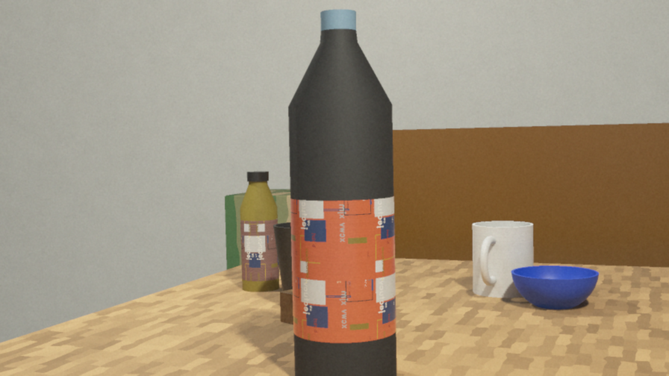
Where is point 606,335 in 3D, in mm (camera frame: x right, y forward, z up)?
(276, 824, -149)

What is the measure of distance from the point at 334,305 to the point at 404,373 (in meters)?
0.103

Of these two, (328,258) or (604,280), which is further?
(604,280)

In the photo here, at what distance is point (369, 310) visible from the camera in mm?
660

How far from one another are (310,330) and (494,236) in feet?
1.400

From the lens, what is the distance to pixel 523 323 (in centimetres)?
88.5

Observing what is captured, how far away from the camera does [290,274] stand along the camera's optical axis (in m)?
0.970

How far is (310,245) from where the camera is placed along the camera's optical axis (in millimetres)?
661

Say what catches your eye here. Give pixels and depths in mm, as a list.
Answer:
- bowl (555, 289): 925 mm
- bottle (342, 211): 650 mm
- mug (500, 256): 1026 mm

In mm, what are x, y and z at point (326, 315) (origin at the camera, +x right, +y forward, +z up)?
(-6, 658, -104)

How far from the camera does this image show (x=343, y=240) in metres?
0.651

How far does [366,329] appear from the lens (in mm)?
659

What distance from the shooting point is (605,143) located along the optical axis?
1.401 metres

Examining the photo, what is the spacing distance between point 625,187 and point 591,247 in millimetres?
118

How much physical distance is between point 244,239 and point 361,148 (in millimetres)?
489

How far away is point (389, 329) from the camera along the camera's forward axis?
2.217 ft

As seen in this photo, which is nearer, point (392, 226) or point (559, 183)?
point (392, 226)

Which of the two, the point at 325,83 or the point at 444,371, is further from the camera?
the point at 444,371
